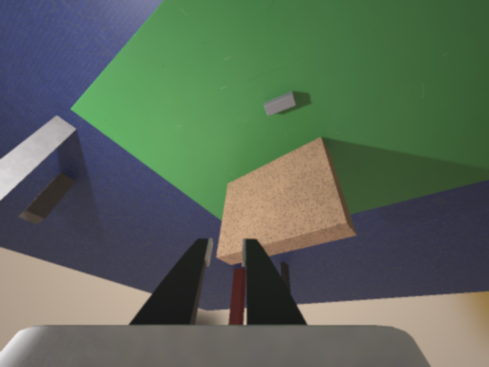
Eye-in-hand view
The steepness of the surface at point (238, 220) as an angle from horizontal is 90°.
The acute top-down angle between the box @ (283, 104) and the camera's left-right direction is 26°.
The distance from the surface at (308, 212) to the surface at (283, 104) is 19 cm.
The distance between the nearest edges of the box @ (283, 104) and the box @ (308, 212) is 9 cm.
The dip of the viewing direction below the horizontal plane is 41°.
